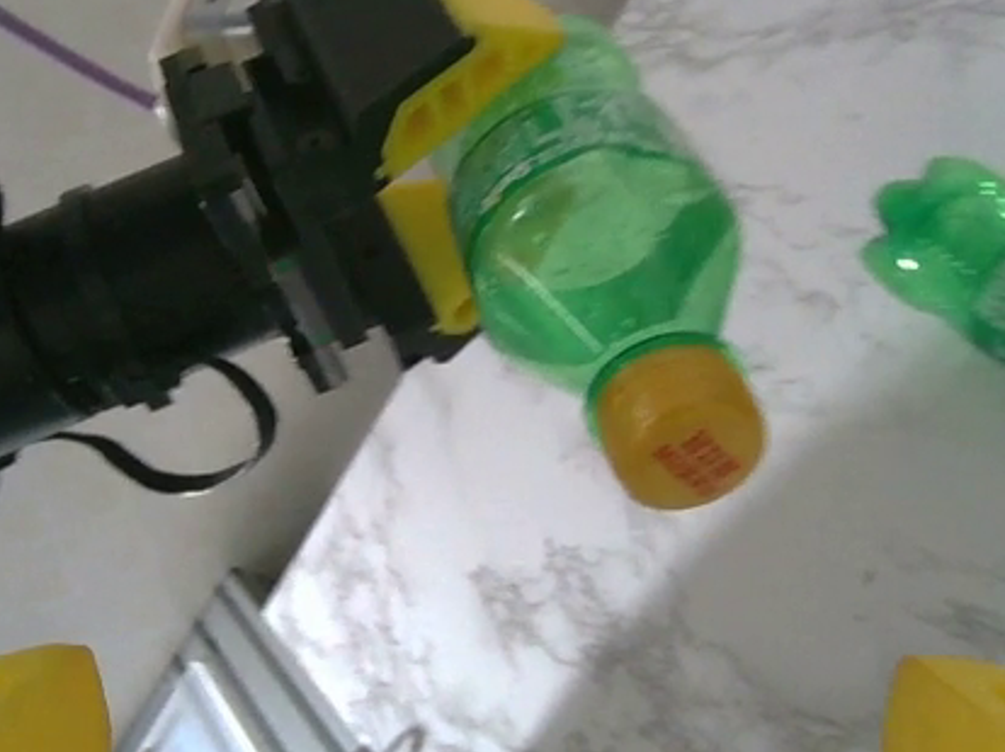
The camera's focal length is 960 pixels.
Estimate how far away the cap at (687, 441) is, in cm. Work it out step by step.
Actual size ≈ 3.0 cm
Opposite edges: (644, 355), (716, 498)
Apparent size = √((716 - 644)² + (498 - 355)²) = 160 px
Depth = focal length · actual size / apparent size = 960 · 3.0 / 160 = 18.0 cm
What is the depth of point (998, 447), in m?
0.37
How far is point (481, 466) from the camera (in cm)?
56.8
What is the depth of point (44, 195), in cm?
56.6
